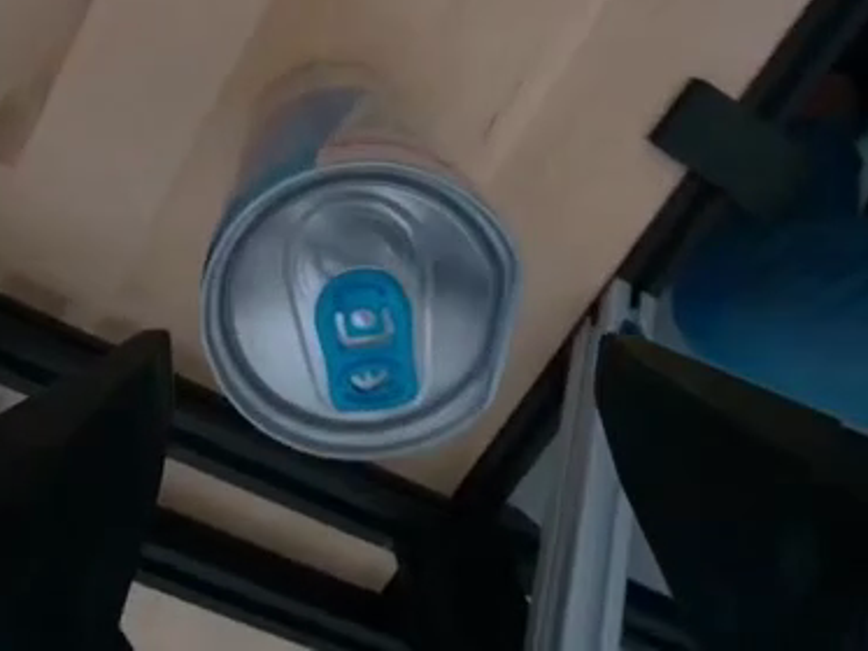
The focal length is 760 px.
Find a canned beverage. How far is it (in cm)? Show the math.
Position in the image: (361, 268)
Opposite edges: (310, 449), (413, 140)
Span in pixels = √((413 - 310)² + (449 - 140)²) = 326 px
Actual span ≈ 5.6 cm
Depth = focal length × actual span / span in pixels = 760 × 5.6 / 326 = 13.1 cm
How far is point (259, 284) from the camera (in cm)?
12.2
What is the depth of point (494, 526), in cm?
28.3
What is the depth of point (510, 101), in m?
0.250
